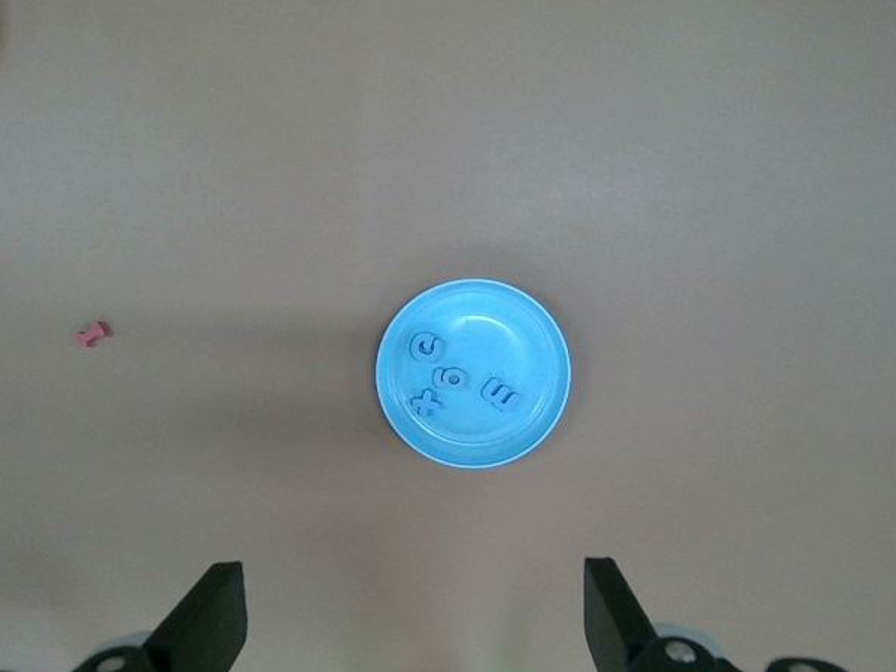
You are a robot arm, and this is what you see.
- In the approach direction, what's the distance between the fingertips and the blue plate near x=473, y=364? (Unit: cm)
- around 44.8 centimetres
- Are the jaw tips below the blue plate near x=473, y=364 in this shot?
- yes
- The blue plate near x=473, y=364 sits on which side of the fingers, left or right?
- right
